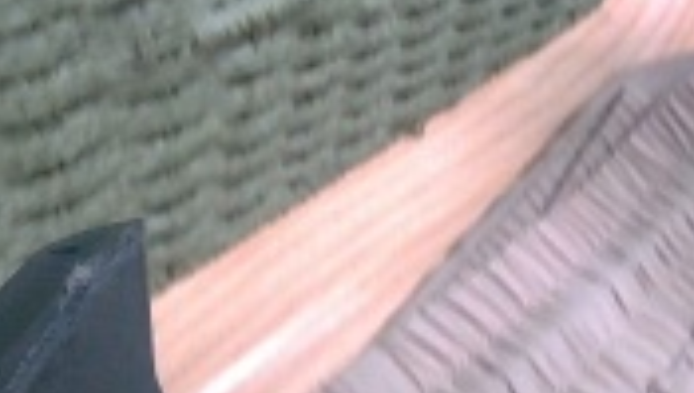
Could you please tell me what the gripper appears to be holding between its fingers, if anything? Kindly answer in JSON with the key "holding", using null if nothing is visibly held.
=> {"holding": null}
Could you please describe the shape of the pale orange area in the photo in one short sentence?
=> It is a long diagonal strip.
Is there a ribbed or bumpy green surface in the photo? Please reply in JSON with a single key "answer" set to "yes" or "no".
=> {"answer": "yes"}
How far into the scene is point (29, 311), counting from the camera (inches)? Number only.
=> 3.1
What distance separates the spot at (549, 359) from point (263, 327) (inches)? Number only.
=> 3.0
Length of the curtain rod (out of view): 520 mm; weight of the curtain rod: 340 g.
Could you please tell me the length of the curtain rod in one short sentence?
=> The curtain rod is 520 mm long.
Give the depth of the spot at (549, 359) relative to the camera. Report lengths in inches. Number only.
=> 8.8
